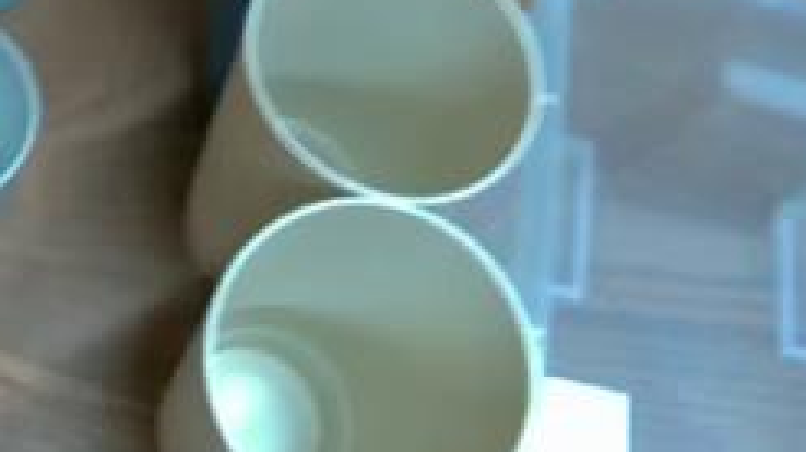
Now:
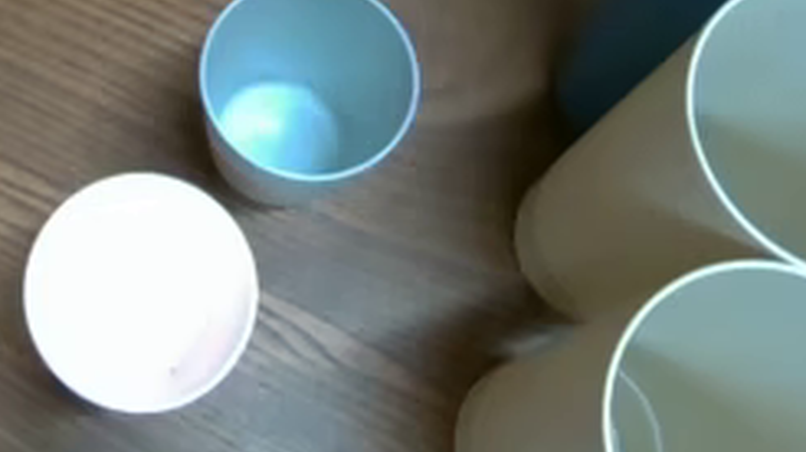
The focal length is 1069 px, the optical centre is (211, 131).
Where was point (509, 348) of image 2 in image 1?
[187, 342]
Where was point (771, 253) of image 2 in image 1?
[344, 190]
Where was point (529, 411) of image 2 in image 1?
[181, 393]
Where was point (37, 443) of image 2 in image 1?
out of view
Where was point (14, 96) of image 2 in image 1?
out of view
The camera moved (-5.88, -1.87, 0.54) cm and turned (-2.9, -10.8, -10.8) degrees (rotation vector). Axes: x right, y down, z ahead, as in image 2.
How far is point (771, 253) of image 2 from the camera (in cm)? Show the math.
Match in image 1: (344, 190)
Lens distortion: small
Without the rotation = (344, 190) rotated by (2.9, 10.8, 10.8) degrees = (545, 182)
Parallax in x = 545 - 771 = -226 px
Pixels from centre = 545 - 211 = 334 px
Depth = (focal length * move right - pixels from centre * move ahead) / parallax = (1069 * (-5.88) - 334 * 0.54) / (-226) = (-6285.72 - 180.36) / (-226) = -6466.08 / (-226) = 28.6 cm
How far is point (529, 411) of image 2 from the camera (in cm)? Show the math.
Match in image 1: (181, 393)
Lens distortion: small
Without the rotation = (181, 393) rotated by (2.9, 10.8, 10.8) degrees = (338, 347)
Parallax in x = 338 - 529 = -191 px
Pixels from centre = 338 - 211 = 127 px
Depth = (focal length * move right - pixels from centre * move ahead) / parallax = (1069 * (-5.88) - 127 * 0.54) / (-191) = (-6285.72 - 68.58) / (-191) = -6354.3 / (-191) = 33.3 cm
